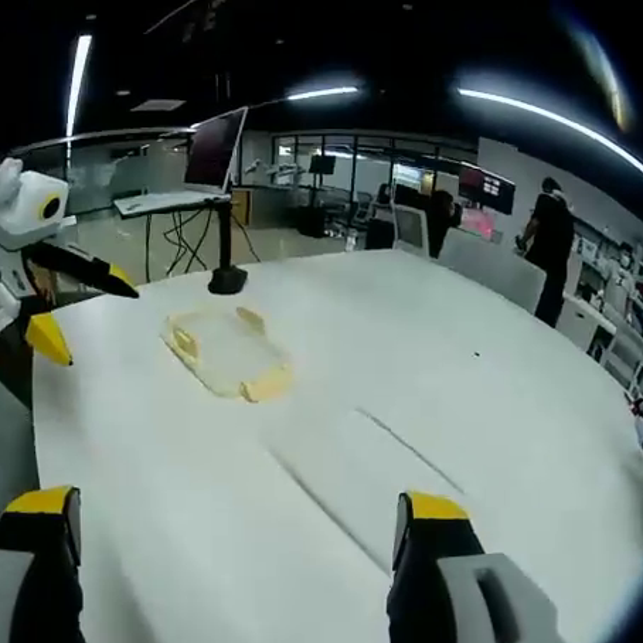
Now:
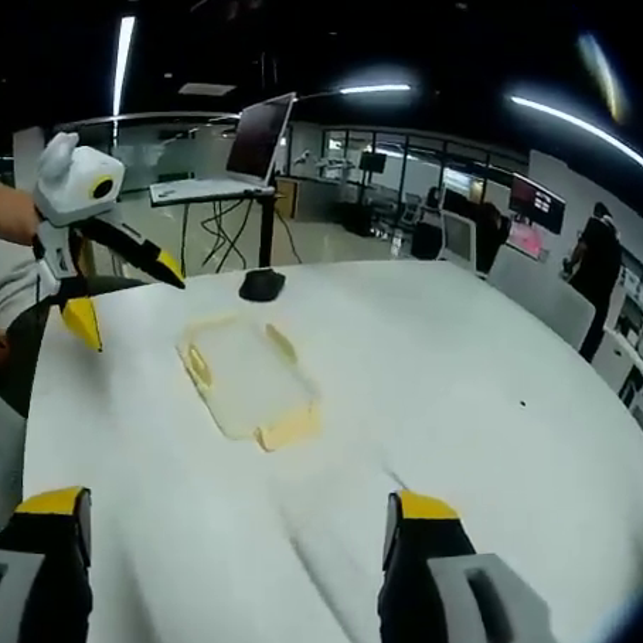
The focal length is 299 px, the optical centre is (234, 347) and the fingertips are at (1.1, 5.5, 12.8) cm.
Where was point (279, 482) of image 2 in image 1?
[265, 425]
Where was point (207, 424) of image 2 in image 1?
[197, 387]
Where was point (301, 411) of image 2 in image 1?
[277, 371]
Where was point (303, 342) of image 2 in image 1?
[271, 320]
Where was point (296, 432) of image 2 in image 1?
[276, 387]
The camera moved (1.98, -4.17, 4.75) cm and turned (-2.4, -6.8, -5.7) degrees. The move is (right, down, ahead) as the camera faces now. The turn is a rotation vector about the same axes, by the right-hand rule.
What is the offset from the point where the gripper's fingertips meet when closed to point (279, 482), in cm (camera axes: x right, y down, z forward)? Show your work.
Same point in image 1: (265, 425)
Lens distortion: too large to triangulate
Depth ~ 21.4 cm
Right of the camera ~ 3.5 cm
Down from the camera ~ 10.5 cm
Offset = (right, down, depth) - fingertips = (3.5, 10.5, 21.4) - (1.1, 5.5, 12.8) = (2.4, 5.0, 8.6) cm
Between the fingers? no
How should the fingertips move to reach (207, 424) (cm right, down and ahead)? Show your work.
Same point in image 1: (197, 387)
Lens distortion: small
Corrected for the turn = (197, 387) rotated by (2.4, 6.8, 5.7) degrees = (230, 372)
Shift in y = 372 - 424 = -52 px
Pixels from centre = 372 - 347 = 25 px
Depth = (focal length * move down - pixels from centre * move ahead) / shift = (299 * (-4.17) - 25 * 4.75) / (-52) = (-1246.83 - 118.75) / (-52) = -1365.58 / (-52) = 26.3 cm
Right of the camera = (x - centre x) * depth / focal length = (207 - 234) * 26.3 / 299 = -2.4 cm
Down from the camera = (y - centre y) * depth / focal length = (424 - 347) * 26.3 / 299 = 6.8 cm
Offset = (right, down, depth) - fingertips = (-2.4, 6.8, 26.3) - (1.1, 5.5, 12.8) = (-3.5, 1.3, 13.5) cm
Between the fingers? no
